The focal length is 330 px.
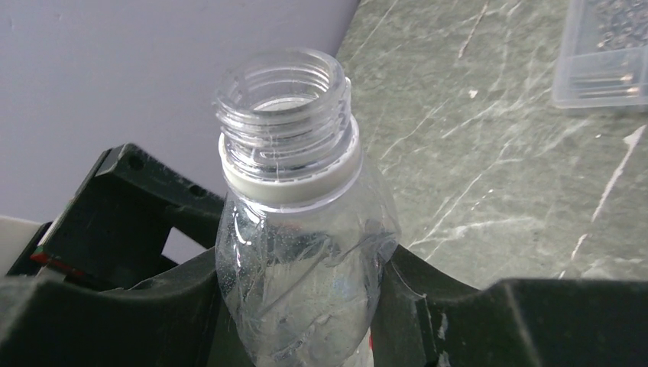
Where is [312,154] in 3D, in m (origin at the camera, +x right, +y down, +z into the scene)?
(-0.005, -0.008, 0.092)

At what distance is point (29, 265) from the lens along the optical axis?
134mm

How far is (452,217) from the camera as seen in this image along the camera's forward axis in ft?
1.375

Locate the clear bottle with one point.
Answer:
[302, 252]

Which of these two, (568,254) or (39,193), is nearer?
(568,254)

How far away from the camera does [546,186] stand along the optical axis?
1.160ft

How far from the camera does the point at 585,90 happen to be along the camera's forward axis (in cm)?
31.7

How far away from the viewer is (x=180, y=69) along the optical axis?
542mm

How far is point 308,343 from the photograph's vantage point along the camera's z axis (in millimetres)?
104

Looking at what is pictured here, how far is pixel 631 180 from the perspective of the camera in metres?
0.306

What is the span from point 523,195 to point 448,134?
0.126 m

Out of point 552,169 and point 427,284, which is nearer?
point 427,284

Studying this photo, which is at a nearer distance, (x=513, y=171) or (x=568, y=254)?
(x=568, y=254)

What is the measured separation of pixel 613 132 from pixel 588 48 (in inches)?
3.45

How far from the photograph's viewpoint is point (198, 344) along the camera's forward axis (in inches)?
2.67

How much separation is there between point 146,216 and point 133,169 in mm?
27

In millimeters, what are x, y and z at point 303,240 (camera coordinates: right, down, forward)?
(-8, 17, 97)
